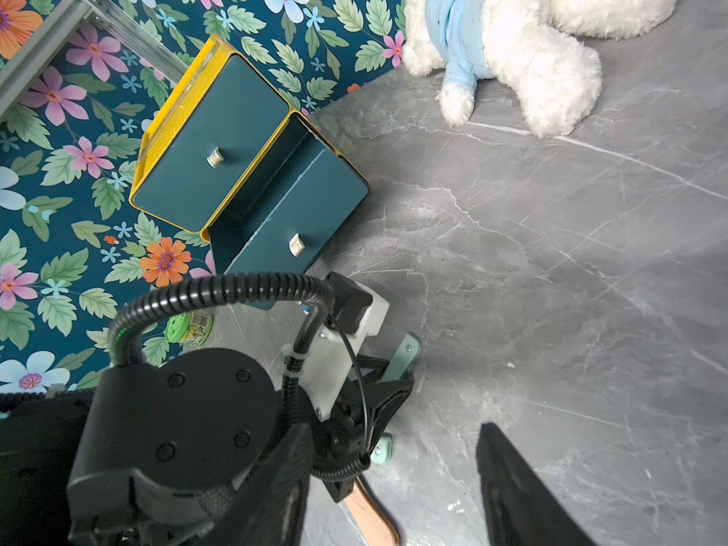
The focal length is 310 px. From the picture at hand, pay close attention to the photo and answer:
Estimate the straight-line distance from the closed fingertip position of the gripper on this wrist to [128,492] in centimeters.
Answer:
10.3

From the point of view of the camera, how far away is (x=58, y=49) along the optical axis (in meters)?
0.584

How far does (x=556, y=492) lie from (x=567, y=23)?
15.96 inches

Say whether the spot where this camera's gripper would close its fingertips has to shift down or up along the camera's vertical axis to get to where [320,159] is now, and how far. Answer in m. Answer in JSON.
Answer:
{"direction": "up", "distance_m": 0.152}

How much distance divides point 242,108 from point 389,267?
0.750 ft

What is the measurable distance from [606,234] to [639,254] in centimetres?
2.8

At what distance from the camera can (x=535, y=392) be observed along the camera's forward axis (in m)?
0.235

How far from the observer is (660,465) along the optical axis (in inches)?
7.04

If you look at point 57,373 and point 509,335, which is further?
point 57,373

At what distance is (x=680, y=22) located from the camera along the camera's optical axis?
0.862 ft

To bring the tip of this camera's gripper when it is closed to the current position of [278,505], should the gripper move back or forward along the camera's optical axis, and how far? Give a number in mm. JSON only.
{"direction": "back", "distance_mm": 23}

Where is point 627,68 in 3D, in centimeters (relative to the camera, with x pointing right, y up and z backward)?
(26.0, 18.8, -27.9)

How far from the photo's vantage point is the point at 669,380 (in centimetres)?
18.9

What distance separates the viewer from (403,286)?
0.356 metres

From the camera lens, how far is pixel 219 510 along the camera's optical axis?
12.6 centimetres

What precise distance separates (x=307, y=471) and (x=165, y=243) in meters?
0.754

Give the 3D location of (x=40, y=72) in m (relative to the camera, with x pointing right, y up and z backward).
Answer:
(-0.570, 0.330, -0.576)

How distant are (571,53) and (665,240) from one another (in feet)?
0.562

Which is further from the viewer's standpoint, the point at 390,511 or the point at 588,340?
the point at 390,511

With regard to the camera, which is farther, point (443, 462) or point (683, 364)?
point (443, 462)

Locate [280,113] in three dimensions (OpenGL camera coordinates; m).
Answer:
(-0.092, 0.168, -0.346)

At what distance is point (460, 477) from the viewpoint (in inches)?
9.78

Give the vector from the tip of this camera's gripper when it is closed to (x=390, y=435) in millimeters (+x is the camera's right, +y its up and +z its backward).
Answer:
(20, -99, -205)

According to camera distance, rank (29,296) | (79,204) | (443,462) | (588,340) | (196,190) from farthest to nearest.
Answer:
(79,204) > (29,296) > (196,190) > (443,462) > (588,340)

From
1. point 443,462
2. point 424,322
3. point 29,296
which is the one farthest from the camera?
point 29,296

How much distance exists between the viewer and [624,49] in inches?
11.37

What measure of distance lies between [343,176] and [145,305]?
0.236 meters
